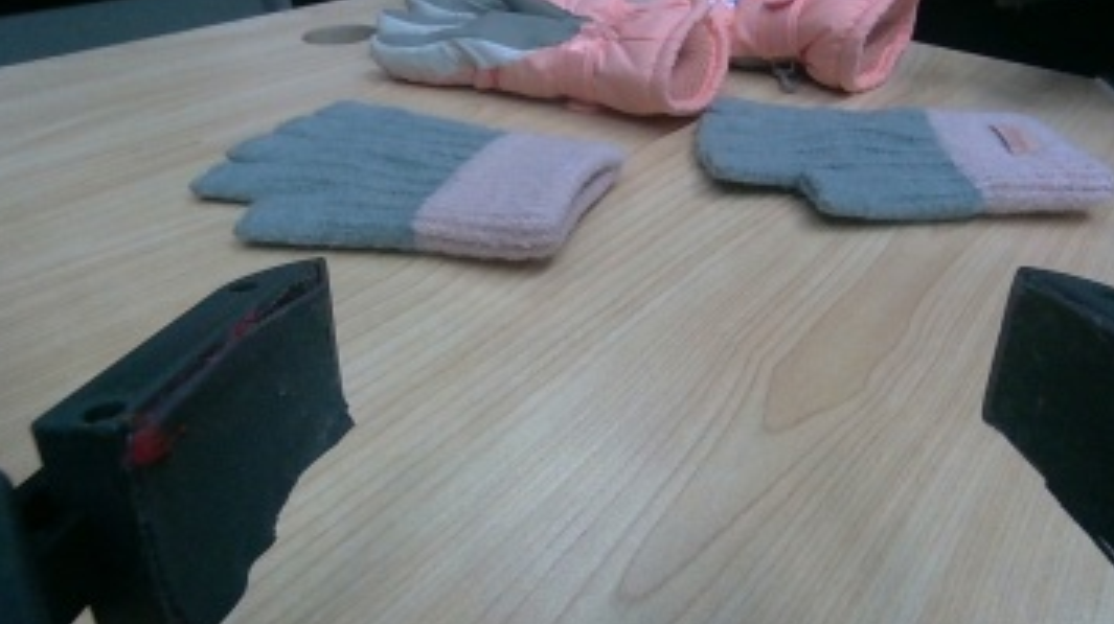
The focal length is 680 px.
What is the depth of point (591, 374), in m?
0.19
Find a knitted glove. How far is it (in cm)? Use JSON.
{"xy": [371, 177], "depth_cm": 26.3}
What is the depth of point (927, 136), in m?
0.30
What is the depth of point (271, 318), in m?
0.07
